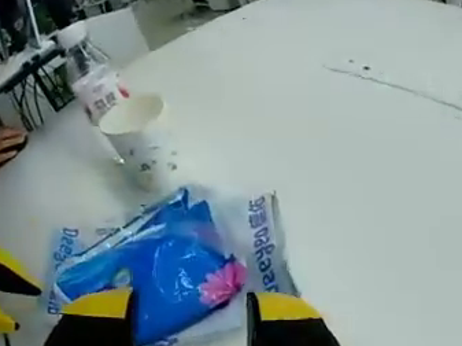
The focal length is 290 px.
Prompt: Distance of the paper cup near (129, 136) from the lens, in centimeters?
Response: 24.3

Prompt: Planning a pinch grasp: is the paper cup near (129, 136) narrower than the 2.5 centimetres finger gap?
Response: Nope

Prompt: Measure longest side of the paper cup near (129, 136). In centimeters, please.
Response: 9.9

